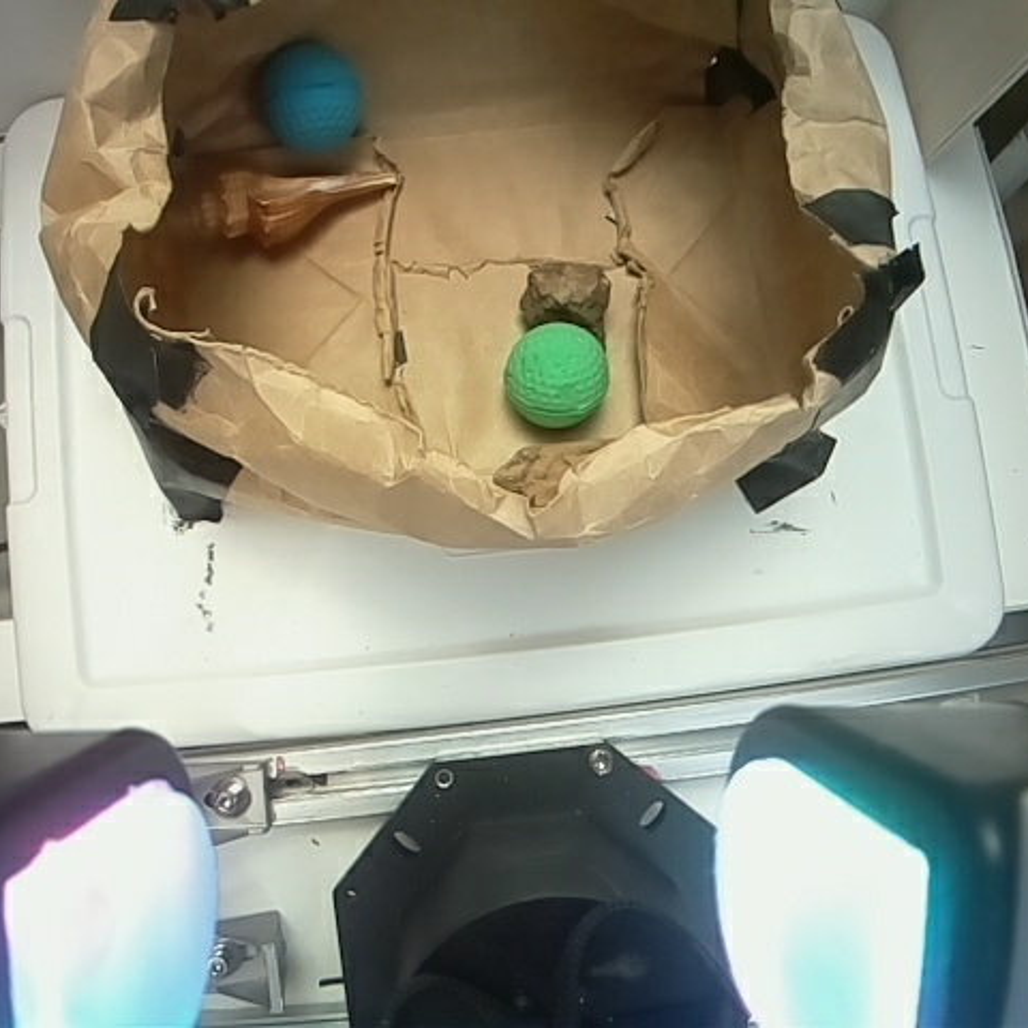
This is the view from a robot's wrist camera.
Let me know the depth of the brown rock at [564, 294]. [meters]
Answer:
0.28 meters
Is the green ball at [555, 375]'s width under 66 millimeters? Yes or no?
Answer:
yes
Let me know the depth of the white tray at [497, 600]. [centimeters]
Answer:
30 centimeters
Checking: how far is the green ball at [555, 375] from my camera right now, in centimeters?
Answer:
27 centimeters
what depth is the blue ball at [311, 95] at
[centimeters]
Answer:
27 centimeters
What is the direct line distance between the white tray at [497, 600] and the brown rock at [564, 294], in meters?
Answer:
0.13 meters
